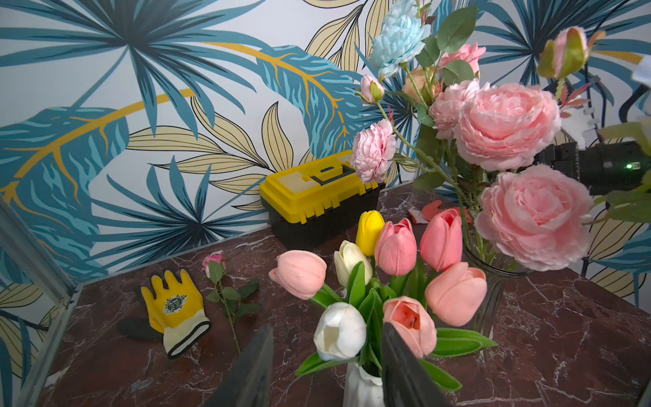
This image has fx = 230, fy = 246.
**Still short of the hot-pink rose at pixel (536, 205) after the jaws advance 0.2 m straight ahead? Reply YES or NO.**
NO

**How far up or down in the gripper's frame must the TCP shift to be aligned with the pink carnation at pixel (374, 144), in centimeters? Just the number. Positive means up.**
2.3

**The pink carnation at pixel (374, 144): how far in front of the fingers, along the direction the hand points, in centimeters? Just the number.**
20.8

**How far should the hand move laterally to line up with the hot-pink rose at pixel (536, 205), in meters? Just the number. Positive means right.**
0.165

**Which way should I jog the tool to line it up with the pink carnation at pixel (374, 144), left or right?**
right

